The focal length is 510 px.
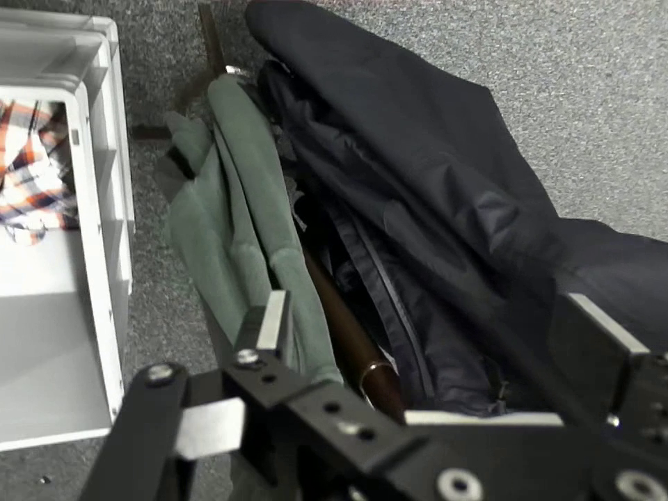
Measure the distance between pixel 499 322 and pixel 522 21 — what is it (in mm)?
1353

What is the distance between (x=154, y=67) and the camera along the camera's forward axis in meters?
1.249

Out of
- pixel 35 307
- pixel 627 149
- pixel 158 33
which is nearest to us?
pixel 35 307

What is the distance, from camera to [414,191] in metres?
0.509

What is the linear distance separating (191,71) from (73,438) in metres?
0.881

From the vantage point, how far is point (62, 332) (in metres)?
1.072

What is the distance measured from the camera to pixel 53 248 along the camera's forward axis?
1043 mm

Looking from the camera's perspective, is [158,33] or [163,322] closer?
[158,33]

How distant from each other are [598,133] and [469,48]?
646mm

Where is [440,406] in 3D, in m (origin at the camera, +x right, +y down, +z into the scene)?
(0.096, 0.140, 0.454)

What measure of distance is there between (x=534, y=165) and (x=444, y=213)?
1.457 meters

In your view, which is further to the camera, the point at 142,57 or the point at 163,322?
the point at 163,322

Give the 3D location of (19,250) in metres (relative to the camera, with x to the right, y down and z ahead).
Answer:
(-0.640, 0.001, 1.032)

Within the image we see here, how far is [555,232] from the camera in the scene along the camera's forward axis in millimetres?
402

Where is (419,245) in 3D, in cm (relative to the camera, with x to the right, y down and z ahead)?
(8.2, -0.4, 48.7)

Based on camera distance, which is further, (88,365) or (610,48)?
(610,48)

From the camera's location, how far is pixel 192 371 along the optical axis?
1.753 m

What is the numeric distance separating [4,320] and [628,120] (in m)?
1.977

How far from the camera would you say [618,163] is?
1.893 m

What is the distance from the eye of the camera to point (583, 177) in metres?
1.873

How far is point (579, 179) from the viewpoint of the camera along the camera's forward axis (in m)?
1.872

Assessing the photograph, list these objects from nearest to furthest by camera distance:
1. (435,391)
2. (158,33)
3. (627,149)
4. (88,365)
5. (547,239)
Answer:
(547,239), (435,391), (88,365), (158,33), (627,149)

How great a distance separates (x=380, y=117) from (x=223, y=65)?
0.834 m
